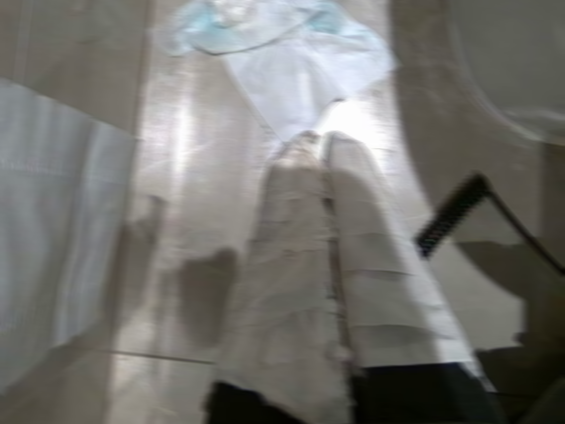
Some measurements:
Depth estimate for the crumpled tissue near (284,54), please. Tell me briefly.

Looks like 62.5 cm.

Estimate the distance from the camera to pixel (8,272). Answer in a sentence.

The camera is 18.5 cm from pixel (8,272).

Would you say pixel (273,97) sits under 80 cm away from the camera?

yes

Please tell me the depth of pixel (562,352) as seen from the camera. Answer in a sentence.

That's 64.7 cm.

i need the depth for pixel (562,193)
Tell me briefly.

Looks like 64.2 cm.

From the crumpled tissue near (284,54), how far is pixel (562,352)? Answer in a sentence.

My estimate is 46.8 cm.

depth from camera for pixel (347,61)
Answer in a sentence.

It's 63.0 cm away.

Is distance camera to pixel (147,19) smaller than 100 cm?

yes

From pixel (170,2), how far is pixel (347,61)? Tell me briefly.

Roughly 21.9 cm.

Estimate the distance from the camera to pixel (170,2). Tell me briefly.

About 63.3 cm from the camera.

